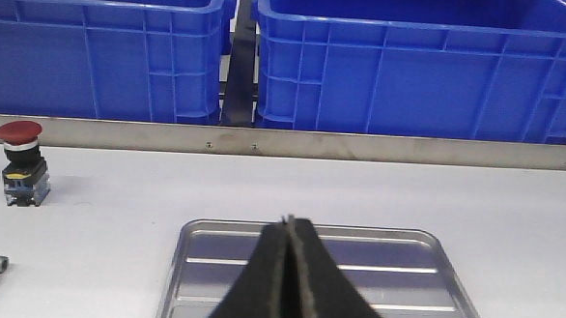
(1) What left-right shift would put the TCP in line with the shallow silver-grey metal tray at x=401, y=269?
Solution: right 10.2 centimetres
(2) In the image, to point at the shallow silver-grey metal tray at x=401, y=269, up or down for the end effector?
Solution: down
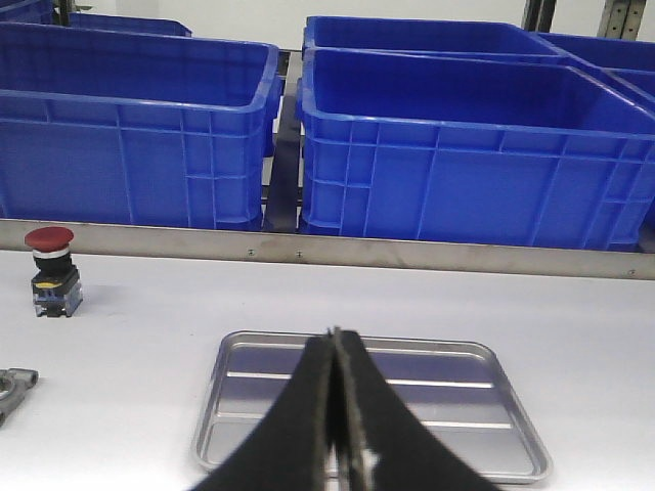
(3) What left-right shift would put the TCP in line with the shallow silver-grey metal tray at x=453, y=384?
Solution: right 10.2 centimetres
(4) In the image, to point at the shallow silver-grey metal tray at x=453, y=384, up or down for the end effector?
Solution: down
